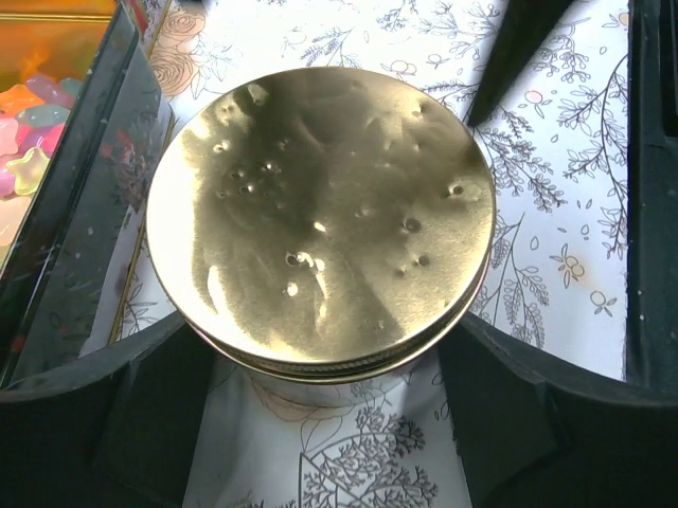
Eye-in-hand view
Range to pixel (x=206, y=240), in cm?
approx. 9.3 centimetres

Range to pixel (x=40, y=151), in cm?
approx. 17.5 centimetres

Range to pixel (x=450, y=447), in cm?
approx. 13.3 centimetres

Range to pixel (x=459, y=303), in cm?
approx. 8.6 centimetres

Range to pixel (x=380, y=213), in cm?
approx. 9.3 centimetres

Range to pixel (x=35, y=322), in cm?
approx. 10.9 centimetres

